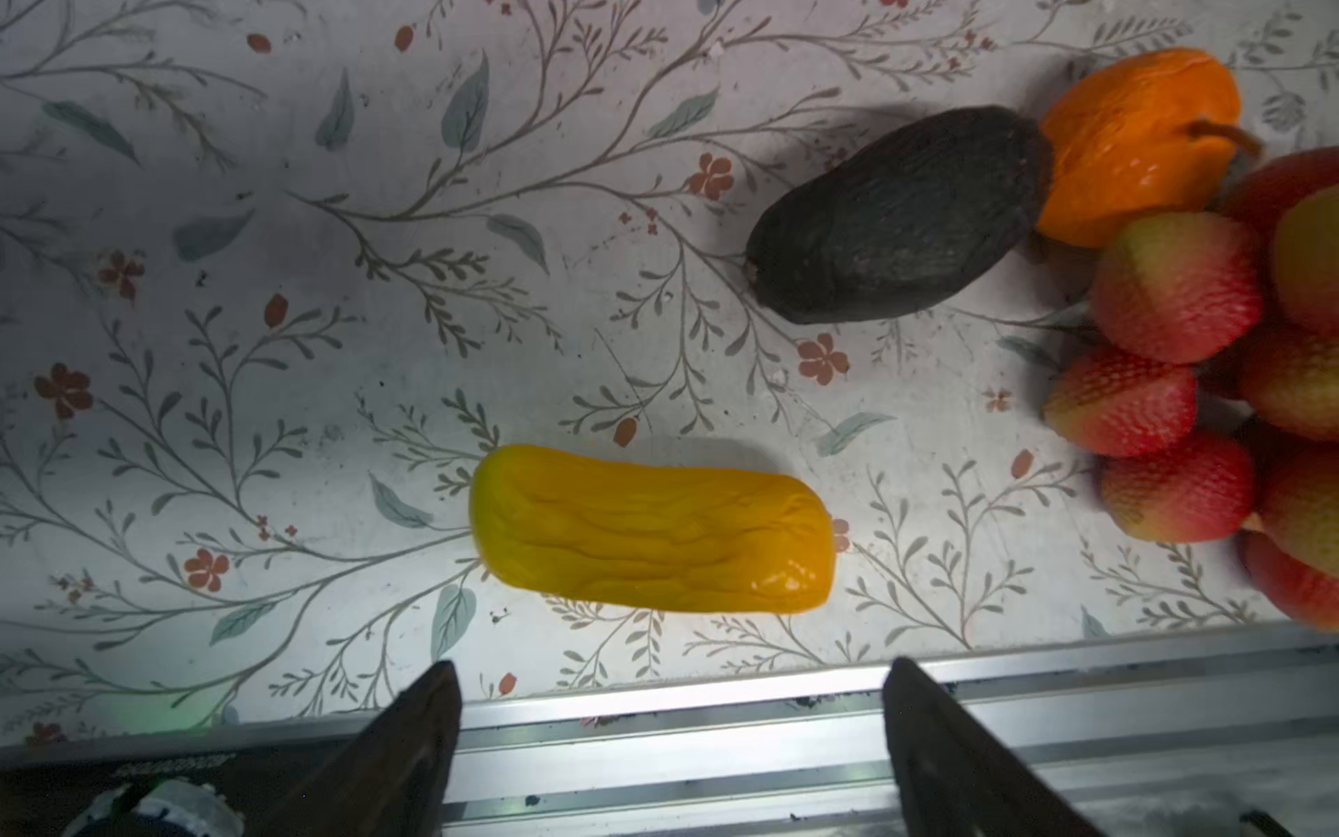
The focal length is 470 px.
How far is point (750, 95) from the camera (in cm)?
16.7
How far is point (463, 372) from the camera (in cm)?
17.4
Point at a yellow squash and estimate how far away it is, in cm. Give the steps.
Position in the image: (649, 532)
Edge pixels: (469, 513), (836, 556)
Size in the image = √((836 - 469)² + (556 - 513)²) = 370 px
Real size ≈ 11.2 cm
Distance from the camera = focal length × real size / size in the image = 470 × 11.2 / 370 = 14.2 cm
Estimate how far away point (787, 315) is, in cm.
15.4
